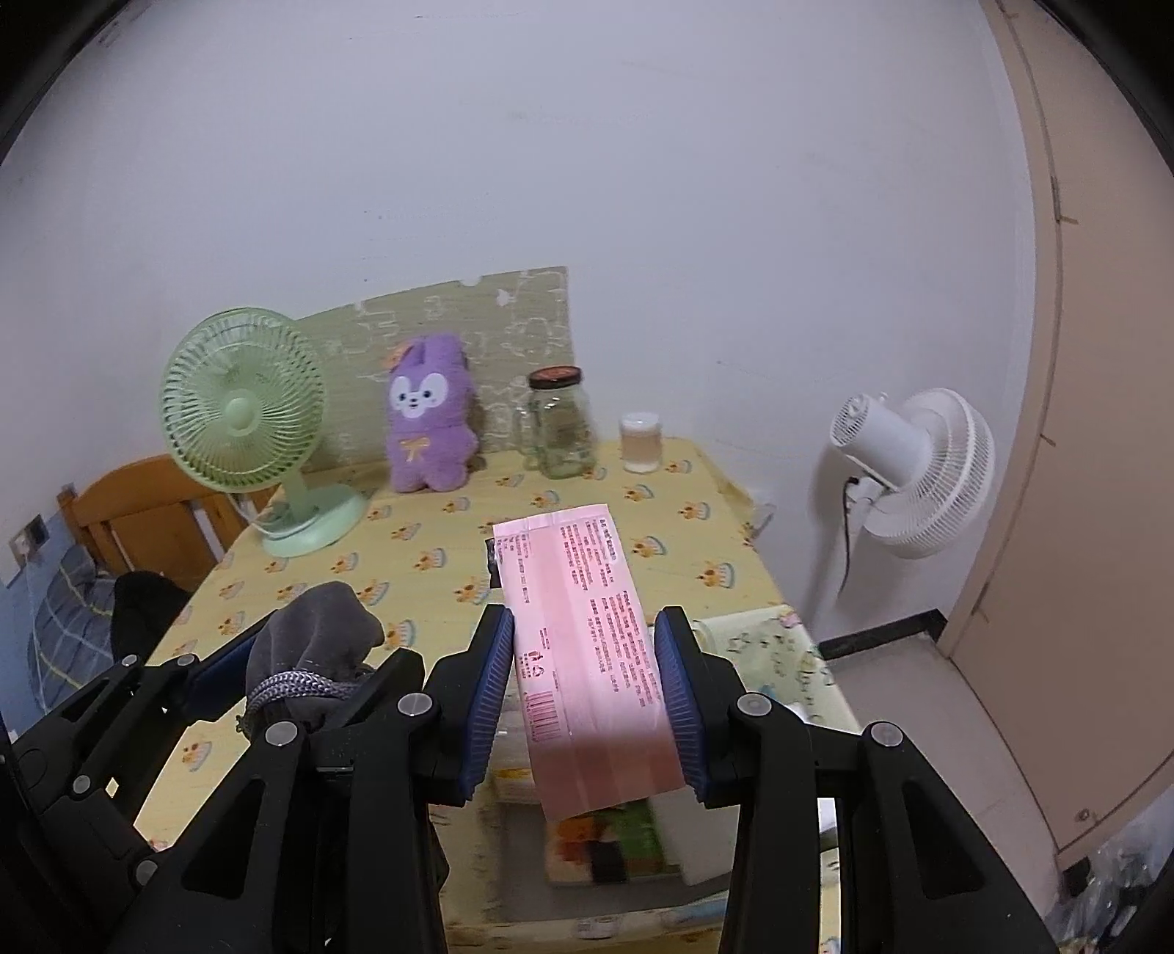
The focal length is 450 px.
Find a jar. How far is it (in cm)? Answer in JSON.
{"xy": [552, 422], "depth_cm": 57.8}
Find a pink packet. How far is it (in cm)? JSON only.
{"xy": [588, 680], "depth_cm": 11.1}
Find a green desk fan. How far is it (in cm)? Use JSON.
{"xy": [242, 398], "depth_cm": 36.5}
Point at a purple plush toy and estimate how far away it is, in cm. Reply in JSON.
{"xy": [430, 442], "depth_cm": 58.3}
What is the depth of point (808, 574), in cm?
89.8
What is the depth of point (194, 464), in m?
0.372
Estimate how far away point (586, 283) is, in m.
0.598
